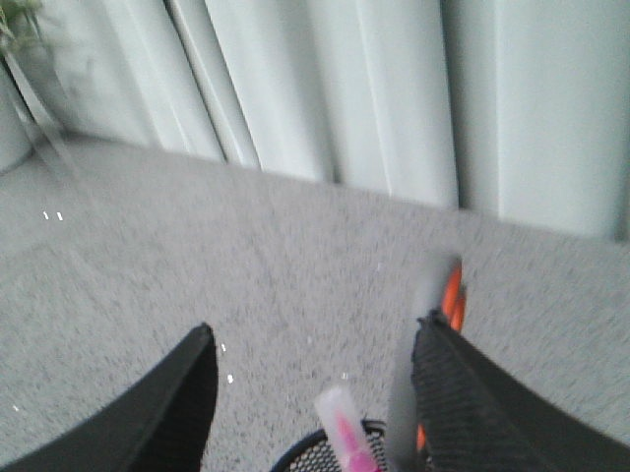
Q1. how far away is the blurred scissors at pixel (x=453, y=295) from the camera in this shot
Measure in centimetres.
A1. 16.4 cm

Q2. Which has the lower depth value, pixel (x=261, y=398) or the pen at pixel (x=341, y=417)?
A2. the pen at pixel (x=341, y=417)

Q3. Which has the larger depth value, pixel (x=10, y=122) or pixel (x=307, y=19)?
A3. pixel (x=10, y=122)

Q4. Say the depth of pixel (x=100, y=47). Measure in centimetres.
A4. 71.4 cm

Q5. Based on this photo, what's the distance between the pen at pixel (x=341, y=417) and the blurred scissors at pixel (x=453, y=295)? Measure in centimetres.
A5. 7.8 cm

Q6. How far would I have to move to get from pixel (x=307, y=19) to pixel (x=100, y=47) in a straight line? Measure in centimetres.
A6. 38.3 cm

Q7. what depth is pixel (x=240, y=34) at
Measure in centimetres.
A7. 51.2 cm

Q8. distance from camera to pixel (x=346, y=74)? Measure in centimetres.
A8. 48.3 cm

